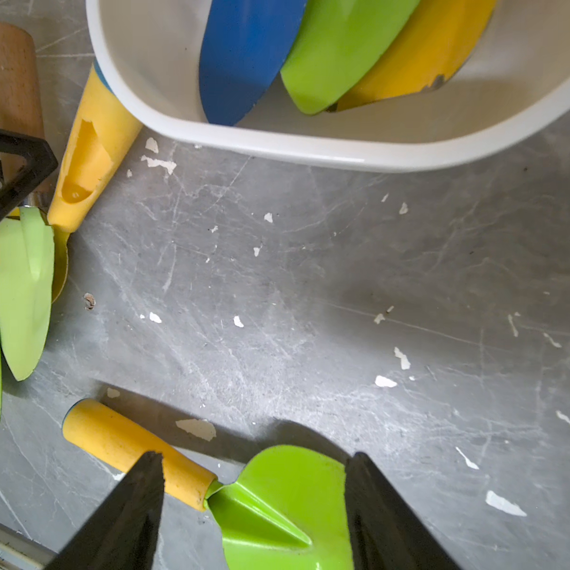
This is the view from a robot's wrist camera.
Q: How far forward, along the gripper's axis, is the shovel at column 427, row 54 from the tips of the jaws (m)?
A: 0.070 m.
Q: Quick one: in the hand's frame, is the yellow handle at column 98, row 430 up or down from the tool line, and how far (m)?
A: Down: 0.067 m.
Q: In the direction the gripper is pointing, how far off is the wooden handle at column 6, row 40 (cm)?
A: 14.2 cm.
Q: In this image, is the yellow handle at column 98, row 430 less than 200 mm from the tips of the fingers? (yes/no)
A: Yes.
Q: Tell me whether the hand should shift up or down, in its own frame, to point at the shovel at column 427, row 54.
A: Up.
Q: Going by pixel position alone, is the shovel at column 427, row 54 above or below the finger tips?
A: Above.
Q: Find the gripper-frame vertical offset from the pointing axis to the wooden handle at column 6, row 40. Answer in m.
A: Up: 0.121 m.
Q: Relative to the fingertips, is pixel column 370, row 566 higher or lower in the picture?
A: Lower.
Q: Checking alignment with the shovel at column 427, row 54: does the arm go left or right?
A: Right.
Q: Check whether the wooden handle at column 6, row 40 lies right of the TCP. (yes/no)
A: No.
